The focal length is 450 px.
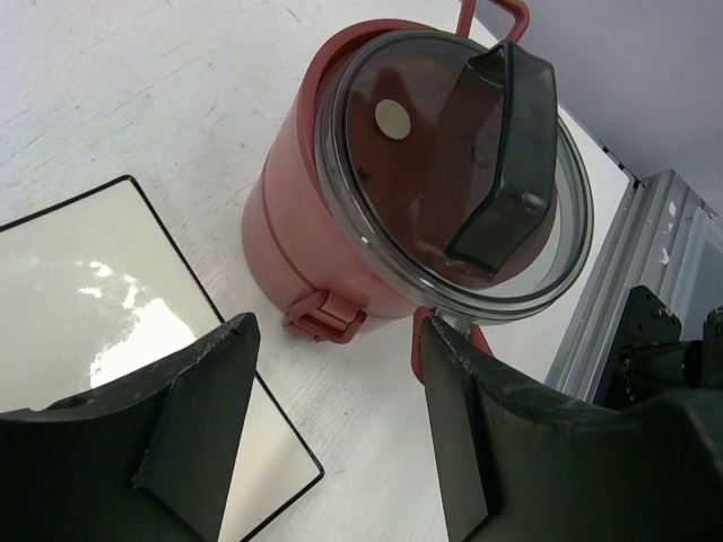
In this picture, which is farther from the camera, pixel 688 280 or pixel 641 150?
pixel 641 150

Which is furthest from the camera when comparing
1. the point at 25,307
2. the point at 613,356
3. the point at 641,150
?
the point at 641,150

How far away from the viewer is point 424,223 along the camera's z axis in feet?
0.612

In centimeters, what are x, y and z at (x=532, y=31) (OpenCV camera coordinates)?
(20.3, -27.6, 49.6)

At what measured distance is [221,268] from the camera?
0.966 feet

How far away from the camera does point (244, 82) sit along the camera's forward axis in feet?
1.118

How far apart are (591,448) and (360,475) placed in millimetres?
274

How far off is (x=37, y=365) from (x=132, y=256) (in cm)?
7.5

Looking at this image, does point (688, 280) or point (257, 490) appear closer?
point (257, 490)

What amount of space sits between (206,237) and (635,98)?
0.504 m

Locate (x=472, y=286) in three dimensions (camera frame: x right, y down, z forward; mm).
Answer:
(49, 4, 180)

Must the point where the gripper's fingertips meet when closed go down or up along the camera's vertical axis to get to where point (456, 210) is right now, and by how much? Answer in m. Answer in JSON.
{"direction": "up", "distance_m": 0.044}

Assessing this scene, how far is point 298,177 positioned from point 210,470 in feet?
0.420

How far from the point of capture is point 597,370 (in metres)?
0.410

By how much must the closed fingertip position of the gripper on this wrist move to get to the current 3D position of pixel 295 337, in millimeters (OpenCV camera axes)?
(-34, 25, 152)

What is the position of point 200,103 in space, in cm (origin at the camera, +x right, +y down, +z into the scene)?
(-11.1, -12.5, 32.1)

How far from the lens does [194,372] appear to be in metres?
0.095

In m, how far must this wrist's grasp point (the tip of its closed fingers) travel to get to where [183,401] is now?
0.068

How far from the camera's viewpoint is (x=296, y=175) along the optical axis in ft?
0.650

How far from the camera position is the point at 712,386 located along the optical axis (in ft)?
1.047

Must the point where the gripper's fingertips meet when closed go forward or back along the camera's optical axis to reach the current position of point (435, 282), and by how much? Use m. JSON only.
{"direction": "forward", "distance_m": 0.024}

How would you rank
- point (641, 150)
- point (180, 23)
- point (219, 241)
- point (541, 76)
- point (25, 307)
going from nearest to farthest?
point (541, 76)
point (25, 307)
point (219, 241)
point (180, 23)
point (641, 150)

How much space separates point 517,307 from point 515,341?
211 mm

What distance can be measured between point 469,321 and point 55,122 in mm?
279

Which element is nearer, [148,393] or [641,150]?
[148,393]

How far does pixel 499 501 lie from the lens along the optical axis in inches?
2.74

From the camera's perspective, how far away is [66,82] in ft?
0.939
